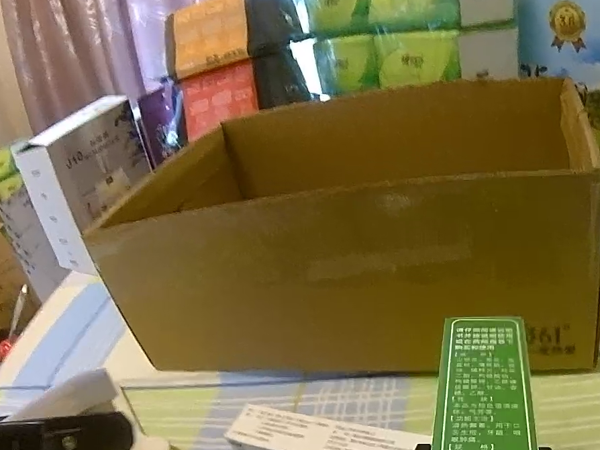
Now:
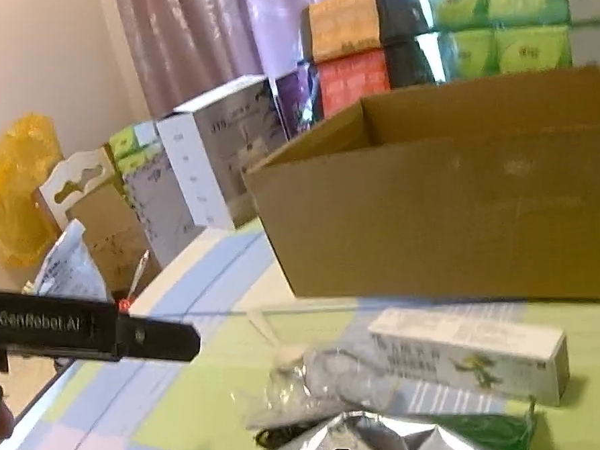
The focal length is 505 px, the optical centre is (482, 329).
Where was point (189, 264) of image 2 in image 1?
[53, 318]
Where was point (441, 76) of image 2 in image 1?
[316, 89]
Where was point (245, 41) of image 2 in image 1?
[125, 47]
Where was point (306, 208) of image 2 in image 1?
[151, 276]
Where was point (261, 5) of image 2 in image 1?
[142, 7]
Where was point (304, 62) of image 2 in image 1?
[167, 78]
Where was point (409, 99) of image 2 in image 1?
[275, 123]
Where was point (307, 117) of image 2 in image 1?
[171, 140]
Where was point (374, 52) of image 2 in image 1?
[241, 64]
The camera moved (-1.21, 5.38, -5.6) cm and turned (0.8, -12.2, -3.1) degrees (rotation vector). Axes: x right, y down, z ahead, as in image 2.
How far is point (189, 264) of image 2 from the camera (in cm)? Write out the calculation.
Match in image 1: (53, 318)
Lens distortion: too large to triangulate
Depth ≈ 56.0 cm
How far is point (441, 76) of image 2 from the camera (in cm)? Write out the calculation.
Match in image 1: (316, 89)
Lens distortion: too large to triangulate
Depth ≈ 67.1 cm
